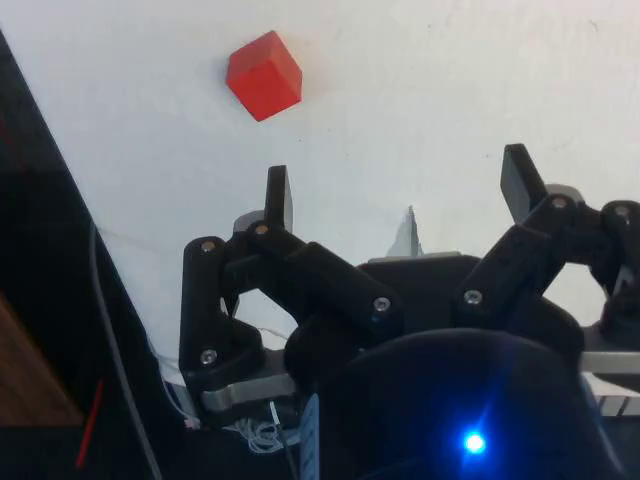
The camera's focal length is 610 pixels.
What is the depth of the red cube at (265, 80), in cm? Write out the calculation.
Physical size ~ 6.8 cm
Endpoints: (245, 45), (282, 109)
Size in pixels = sqrt((282 - 245)**2 + (109 - 45)**2) = 74 px
Distance from the camera = focal length * physical size / size in pixels = 610 * 6.8 / 74 = 56.1 cm
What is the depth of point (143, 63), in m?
0.582
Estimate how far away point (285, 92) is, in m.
0.541
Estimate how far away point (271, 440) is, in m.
1.060
